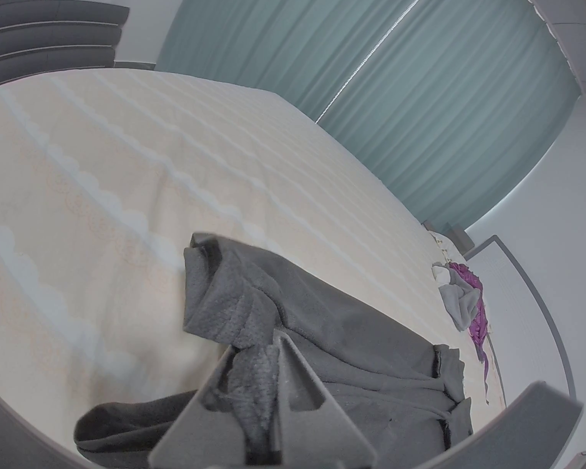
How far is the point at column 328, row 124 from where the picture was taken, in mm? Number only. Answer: 1430
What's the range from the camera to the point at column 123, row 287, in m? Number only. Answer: 0.089
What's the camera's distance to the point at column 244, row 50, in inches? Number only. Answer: 46.7
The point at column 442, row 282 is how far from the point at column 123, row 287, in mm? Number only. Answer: 799
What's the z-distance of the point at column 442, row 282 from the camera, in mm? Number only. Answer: 591
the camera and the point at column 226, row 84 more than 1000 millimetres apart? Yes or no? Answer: no
